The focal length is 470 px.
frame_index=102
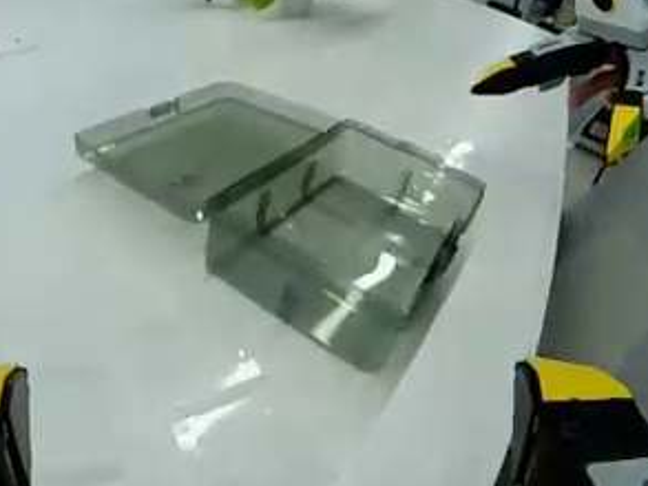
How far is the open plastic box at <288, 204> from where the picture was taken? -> About 0.311 meters.
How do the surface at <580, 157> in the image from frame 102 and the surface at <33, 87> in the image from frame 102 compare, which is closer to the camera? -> The surface at <33, 87> in the image from frame 102.
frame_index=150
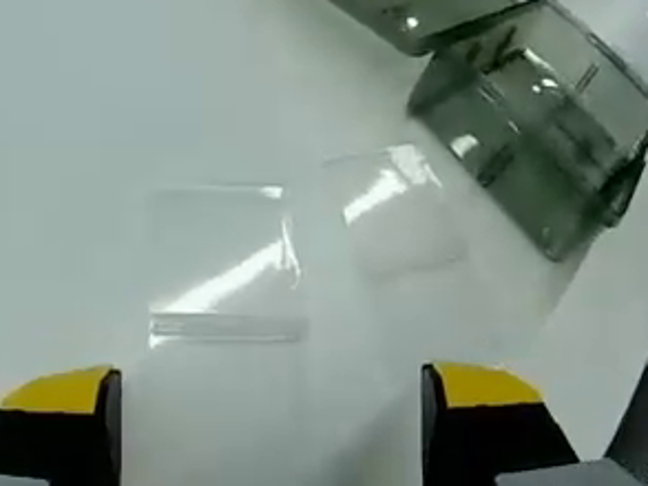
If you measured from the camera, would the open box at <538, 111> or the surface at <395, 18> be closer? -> The surface at <395, 18>.
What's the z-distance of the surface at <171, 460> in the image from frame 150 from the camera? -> About 0.126 meters.
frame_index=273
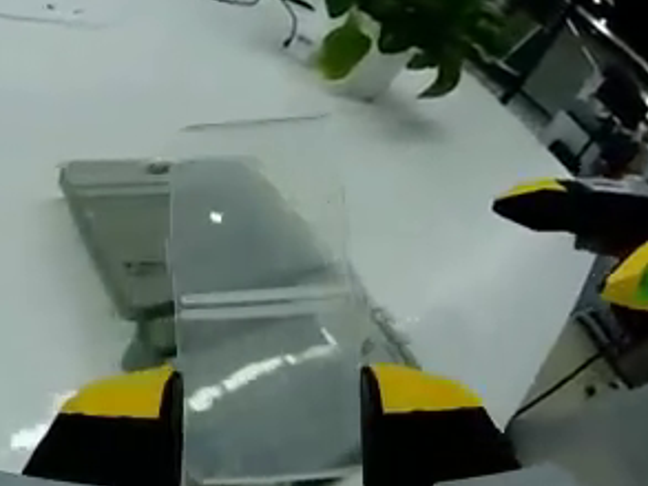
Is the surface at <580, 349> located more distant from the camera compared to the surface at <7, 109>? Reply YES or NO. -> YES.
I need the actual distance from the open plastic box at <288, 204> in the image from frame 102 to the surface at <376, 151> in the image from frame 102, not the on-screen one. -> About 0.081 meters.
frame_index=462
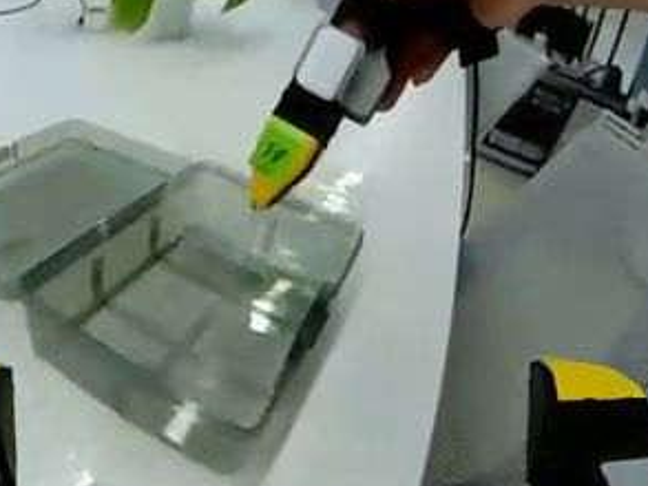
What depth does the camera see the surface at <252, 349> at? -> About 0.244 meters.
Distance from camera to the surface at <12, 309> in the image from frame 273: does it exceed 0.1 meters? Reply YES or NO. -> YES.
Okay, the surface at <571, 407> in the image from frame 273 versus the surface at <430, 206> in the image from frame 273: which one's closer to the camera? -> The surface at <571, 407> in the image from frame 273.
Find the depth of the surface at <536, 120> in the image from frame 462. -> About 2.750 meters.
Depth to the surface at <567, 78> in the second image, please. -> About 0.290 meters.
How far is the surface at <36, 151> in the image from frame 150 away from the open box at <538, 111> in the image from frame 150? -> About 0.280 meters.
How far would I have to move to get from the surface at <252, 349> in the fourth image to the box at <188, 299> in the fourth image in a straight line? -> About 0.048 meters.
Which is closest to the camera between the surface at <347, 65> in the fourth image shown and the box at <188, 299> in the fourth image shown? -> The surface at <347, 65> in the fourth image shown.
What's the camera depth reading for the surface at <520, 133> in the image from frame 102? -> About 0.557 meters.
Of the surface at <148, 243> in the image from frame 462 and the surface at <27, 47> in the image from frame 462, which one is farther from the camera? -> The surface at <27, 47> in the image from frame 462.
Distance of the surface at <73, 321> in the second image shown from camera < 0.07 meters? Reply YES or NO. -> NO.
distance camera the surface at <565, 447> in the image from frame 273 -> About 0.327 meters.
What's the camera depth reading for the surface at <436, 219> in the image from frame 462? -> About 0.436 meters.
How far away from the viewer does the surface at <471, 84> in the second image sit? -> About 0.189 meters.
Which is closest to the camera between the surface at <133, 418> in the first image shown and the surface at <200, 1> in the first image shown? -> The surface at <133, 418> in the first image shown.
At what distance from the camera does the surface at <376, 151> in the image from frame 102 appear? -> About 0.340 meters.
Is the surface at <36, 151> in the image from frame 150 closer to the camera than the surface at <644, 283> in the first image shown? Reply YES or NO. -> YES.
